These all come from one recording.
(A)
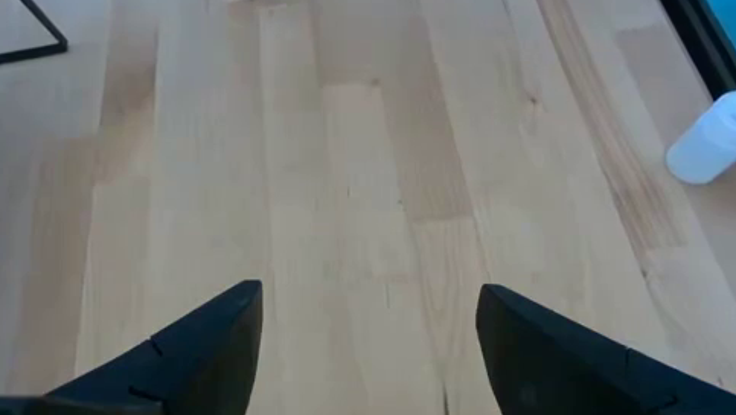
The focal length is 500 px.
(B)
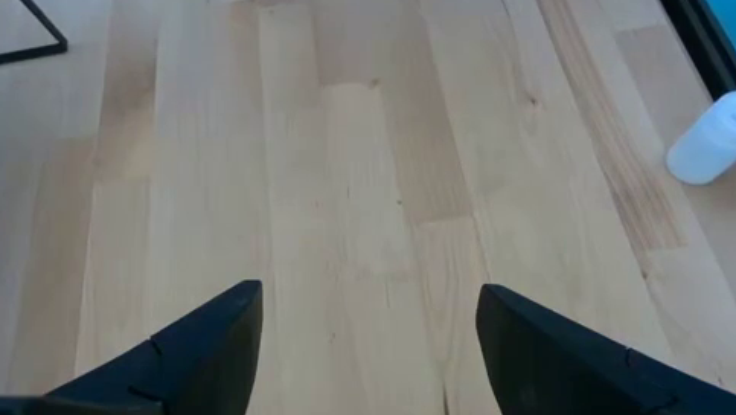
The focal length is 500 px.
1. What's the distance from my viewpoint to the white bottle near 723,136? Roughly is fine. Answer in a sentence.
Its depth is about 31cm.
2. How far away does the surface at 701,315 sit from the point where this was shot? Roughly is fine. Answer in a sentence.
It's 31cm away.
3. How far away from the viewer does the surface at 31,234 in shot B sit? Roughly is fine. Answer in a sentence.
It's roughly 36cm from the lens.
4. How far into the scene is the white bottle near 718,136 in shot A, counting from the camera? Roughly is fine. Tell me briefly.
31cm.
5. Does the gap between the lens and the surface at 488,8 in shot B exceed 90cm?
No
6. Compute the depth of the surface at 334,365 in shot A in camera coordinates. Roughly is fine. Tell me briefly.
Close to 31cm.
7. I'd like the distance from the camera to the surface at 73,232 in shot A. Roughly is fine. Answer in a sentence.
It's about 36cm away.
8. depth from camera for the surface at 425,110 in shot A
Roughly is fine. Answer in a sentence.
The camera is 39cm from the surface at 425,110 in shot A.
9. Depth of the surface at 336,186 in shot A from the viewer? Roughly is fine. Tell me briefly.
Roughly 36cm from the viewpoint.
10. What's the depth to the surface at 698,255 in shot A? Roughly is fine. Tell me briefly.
About 33cm.
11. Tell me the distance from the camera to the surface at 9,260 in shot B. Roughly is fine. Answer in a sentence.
Its depth is about 35cm.
